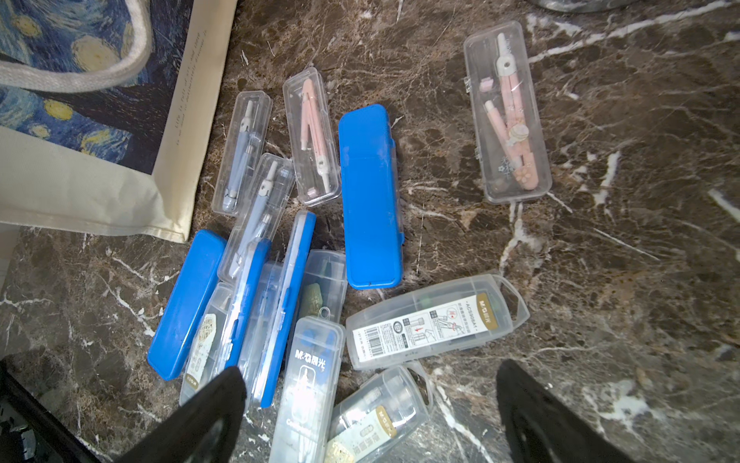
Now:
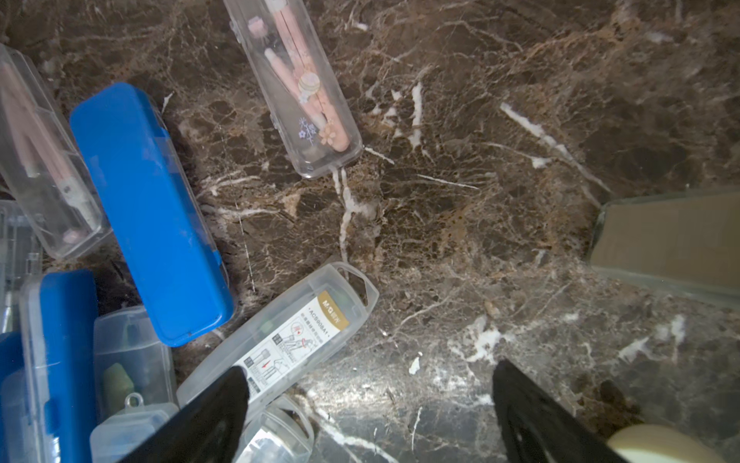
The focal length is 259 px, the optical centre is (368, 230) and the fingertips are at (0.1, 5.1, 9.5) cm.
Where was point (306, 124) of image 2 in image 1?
[507, 162]
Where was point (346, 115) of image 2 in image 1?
[543, 163]
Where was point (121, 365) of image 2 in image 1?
[319, 285]
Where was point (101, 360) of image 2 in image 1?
[308, 277]
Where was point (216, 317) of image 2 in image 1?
[392, 280]
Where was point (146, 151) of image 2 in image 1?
[381, 152]
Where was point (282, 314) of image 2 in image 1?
[441, 298]
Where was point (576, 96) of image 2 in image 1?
out of view
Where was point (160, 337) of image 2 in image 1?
[348, 278]
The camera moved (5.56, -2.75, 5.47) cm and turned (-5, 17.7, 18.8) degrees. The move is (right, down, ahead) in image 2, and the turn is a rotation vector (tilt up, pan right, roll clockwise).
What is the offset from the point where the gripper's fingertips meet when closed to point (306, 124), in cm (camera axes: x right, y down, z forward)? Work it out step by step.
Same point in image 1: (507, 162)
Lens distortion: small
Without the rotation = (507, 162) rotated by (5, -17.7, -18.8) degrees = (390, 119)
Disparity in x = 390 - 306 = 84 px
Pixels from centre = 390 - 368 = 22 px
Depth = (focal length * move right - pixels from centre * move ahead) / disparity = (259 * 5.56 - 22 * 5.47) / 84 = (1440.04 - 120.34) / 84 = 1319.7 / 84 = 15.7 cm
Right of the camera: about -3.8 cm
Down from the camera: about -6.0 cm
Offset = (right, down, depth) - fingertips = (-3.8, -6.0, 15.7) - (0.1, 5.1, 9.5) = (-3.9, -11.1, 6.2) cm
If I closed now, would that point be between the fingertips? no
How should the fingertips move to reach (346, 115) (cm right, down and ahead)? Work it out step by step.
Same point in image 1: (543, 163)
Lens distortion: small
Without the rotation = (543, 163) rotated by (5, -17.7, -18.8) degrees = (419, 113)
Disparity in x = 419 - 346 = 73 px
Pixels from centre = 419 - 368 = 51 px
Depth = (focal length * move right - pixels from centre * move ahead) / disparity = (259 * 5.56 - 51 * 5.47) / 73 = (1440.04 - 278.97) / 73 = 1161.07 / 73 = 15.9 cm
Right of the camera: about -1.3 cm
Down from the camera: about -6.6 cm
Offset = (right, down, depth) - fingertips = (-1.3, -6.6, 15.9) - (0.1, 5.1, 9.5) = (-1.4, -11.7, 6.4) cm
If I closed now, would that point be between the fingertips? no
